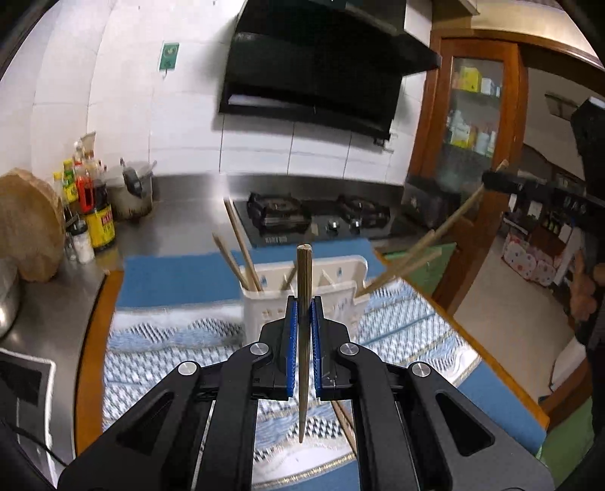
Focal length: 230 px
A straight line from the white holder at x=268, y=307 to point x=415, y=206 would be 108.1 centimeters long.
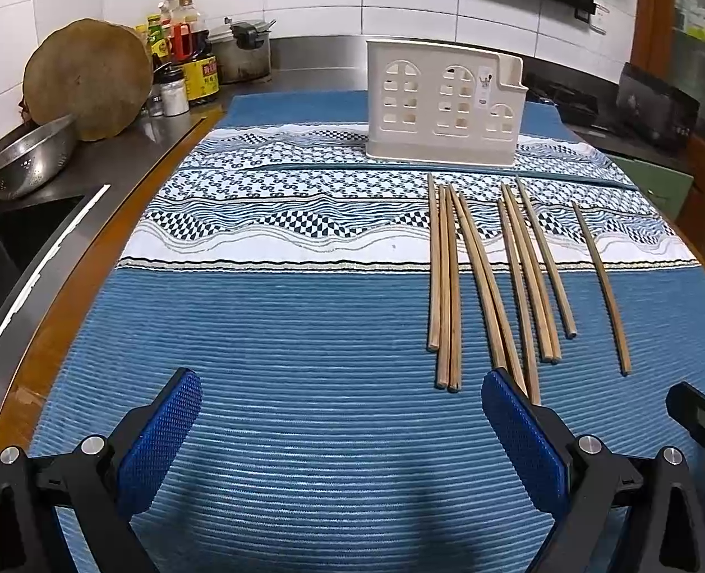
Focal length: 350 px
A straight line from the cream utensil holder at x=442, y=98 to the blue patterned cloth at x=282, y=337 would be 30.4 centimeters long.
